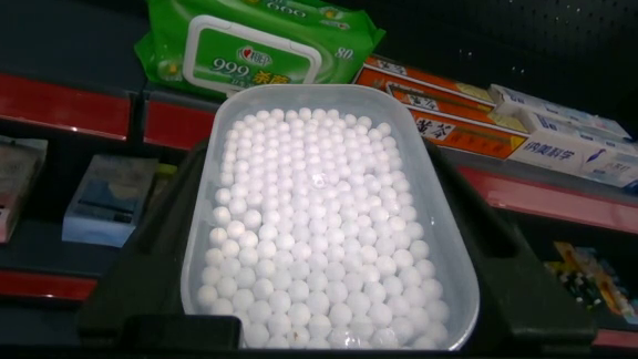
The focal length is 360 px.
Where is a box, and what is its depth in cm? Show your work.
Location: (563, 149)
Edges: (571, 174), (583, 128)
Span in the image = √((583 − 571)² + (174 − 128)²) = 48 px
Physical span ≈ 6.2 cm
Distance from the camera = focal length × physical span ÷ span in the image = 360 × 6.2 ÷ 48 = 46.5 cm
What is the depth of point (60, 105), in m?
0.323
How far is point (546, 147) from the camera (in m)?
0.444
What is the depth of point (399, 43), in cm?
61.8
